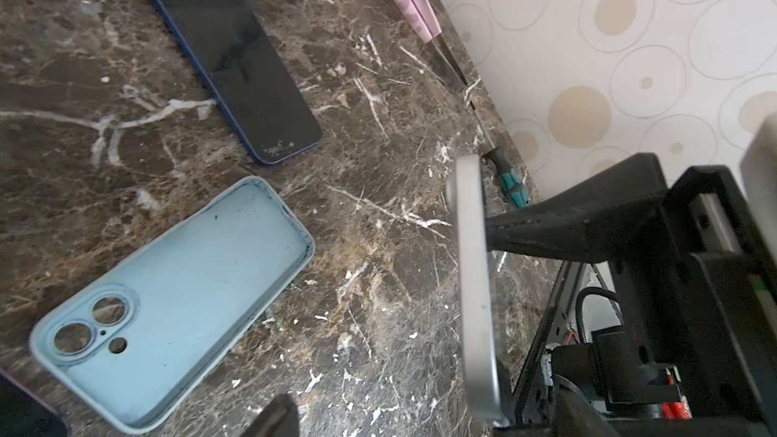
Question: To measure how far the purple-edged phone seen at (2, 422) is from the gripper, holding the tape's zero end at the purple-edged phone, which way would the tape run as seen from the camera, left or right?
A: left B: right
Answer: B

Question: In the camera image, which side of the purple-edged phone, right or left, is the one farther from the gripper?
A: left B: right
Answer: A

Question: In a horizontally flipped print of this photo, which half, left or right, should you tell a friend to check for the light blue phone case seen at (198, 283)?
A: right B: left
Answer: A

